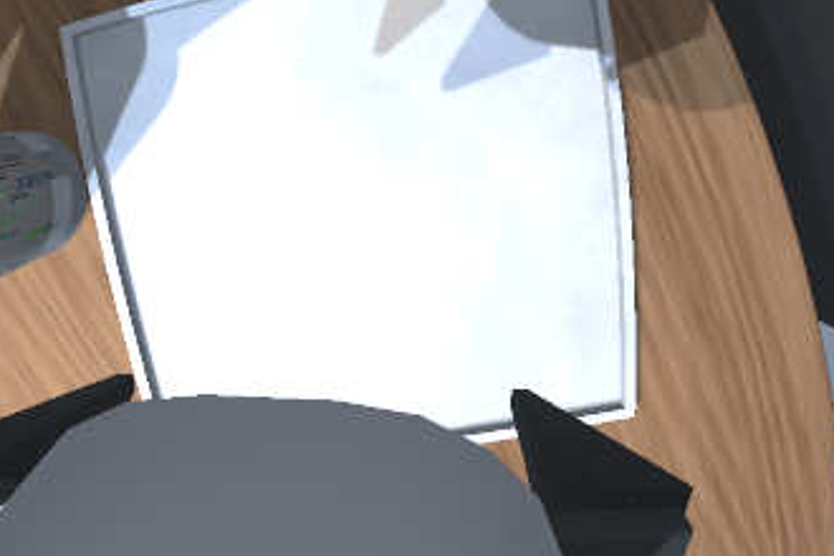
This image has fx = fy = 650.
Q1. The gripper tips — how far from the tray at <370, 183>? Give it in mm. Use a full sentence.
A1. From the end effector fingertips to the tray at <370, 183> it is 153 mm.

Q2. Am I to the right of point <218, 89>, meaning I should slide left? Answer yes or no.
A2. Yes.

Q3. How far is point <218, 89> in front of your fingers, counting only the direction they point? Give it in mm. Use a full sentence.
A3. To be level with point <218, 89>, the gripper must still advance 151 mm.

